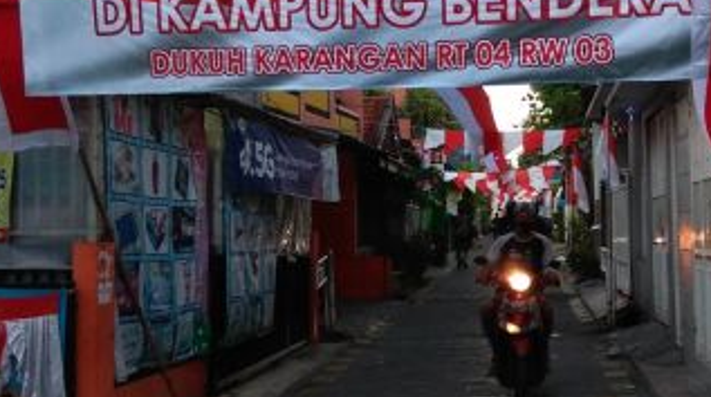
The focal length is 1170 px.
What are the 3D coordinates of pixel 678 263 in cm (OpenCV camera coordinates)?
(340, 69, 1212)

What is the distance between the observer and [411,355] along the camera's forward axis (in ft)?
45.5

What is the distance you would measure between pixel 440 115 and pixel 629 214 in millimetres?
24327

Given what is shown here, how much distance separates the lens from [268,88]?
23.2ft

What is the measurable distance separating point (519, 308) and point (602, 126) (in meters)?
10.0

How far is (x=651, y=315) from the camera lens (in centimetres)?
1499

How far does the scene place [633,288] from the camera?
16280 mm

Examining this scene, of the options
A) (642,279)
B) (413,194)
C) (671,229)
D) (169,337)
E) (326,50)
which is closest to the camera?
(326,50)

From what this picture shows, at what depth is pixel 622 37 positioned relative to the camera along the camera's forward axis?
6.57 metres

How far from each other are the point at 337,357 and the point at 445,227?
2794 cm

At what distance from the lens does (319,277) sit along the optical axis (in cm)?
1522

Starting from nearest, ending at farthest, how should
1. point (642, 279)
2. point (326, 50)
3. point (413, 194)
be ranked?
1. point (326, 50)
2. point (642, 279)
3. point (413, 194)

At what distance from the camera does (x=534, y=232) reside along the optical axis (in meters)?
10.3

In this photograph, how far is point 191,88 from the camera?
714 cm

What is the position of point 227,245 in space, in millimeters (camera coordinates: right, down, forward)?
(-1177, 434, 11021)

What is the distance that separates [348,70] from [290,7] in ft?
1.73

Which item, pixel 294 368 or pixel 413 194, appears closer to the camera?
pixel 294 368

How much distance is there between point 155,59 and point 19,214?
1798 millimetres

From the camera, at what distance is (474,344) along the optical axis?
14710 millimetres

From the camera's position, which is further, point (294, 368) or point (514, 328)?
point (294, 368)

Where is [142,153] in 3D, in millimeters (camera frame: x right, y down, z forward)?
(-1592, -340, 8953)

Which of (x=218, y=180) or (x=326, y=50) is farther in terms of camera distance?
(x=218, y=180)

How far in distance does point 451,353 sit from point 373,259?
24.6 ft
